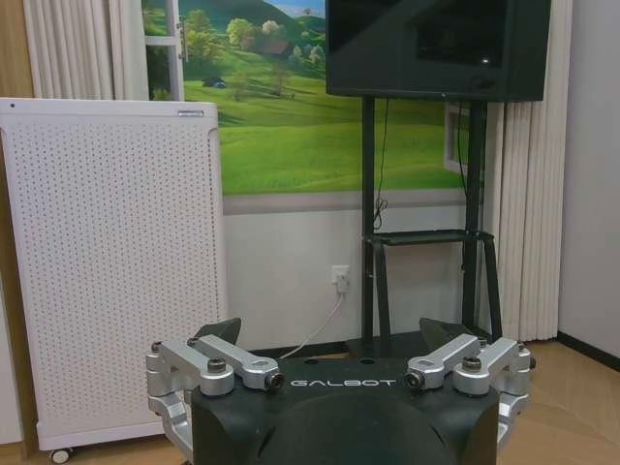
Question: Point 519,329 — depth?
[A] 0.85m [B] 0.39m [C] 0.18m [D] 1.85m
Answer: D

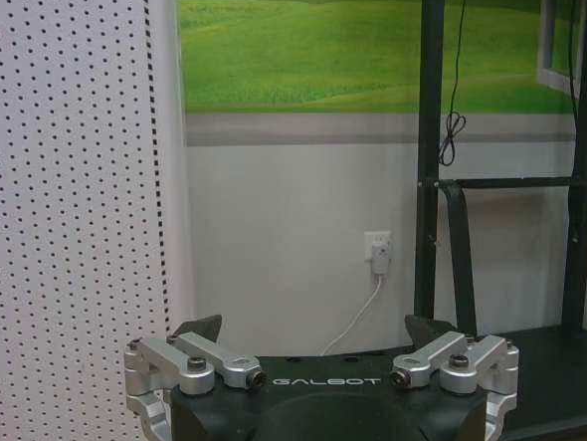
Question: Point 9,279 — depth?
[A] 0.88m [B] 0.29m [C] 0.50m [D] 1.55m
Answer: C

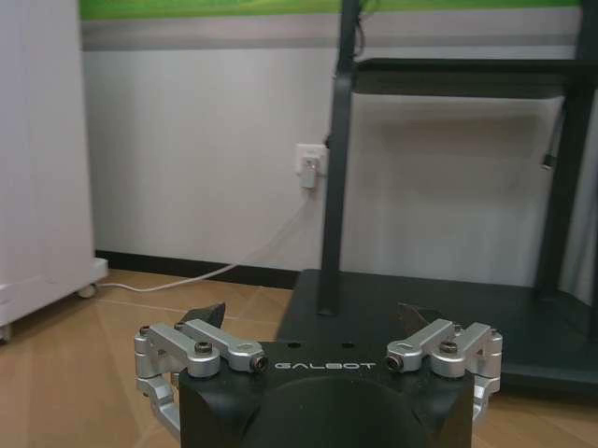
Question: Point 485,192 — depth?
[A] 0.48m [B] 0.96m
Answer: B

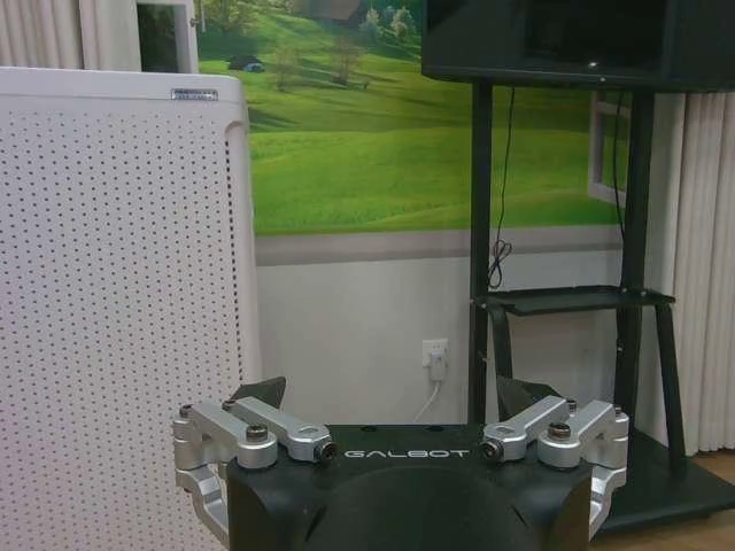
Question: Point 14,70 — depth?
[A] 2.51m [B] 1.28m [C] 0.66m
Answer: C

